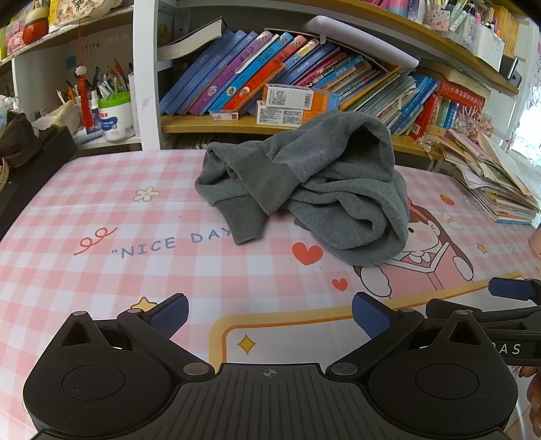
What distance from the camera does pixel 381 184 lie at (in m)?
0.24

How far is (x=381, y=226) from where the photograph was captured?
0.23 meters

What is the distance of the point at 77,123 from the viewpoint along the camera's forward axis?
1.480 feet

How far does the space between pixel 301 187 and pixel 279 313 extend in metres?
0.14

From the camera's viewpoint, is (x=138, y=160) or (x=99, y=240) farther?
(x=138, y=160)

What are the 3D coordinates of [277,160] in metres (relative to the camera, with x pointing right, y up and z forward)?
(0.007, 0.085, 0.287)

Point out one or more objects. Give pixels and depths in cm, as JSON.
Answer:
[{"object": "grey sweatshirt", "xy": [314, 183], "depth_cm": 26.2}, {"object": "pen pot", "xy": [112, 102], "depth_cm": 40.2}, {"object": "pink checked table mat", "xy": [101, 210], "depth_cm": 29.2}]

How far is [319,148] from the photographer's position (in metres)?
0.25

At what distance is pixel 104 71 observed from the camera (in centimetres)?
46.0

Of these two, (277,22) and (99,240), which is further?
(277,22)

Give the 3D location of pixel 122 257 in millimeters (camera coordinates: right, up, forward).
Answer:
(-161, -25, 240)

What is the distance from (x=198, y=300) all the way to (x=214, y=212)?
128mm

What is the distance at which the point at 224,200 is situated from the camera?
10.85 inches

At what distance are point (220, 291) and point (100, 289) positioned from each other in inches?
4.86

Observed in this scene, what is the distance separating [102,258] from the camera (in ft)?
0.77

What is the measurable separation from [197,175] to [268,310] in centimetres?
25.0

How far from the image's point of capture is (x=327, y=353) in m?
0.19

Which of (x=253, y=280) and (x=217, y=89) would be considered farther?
(x=217, y=89)
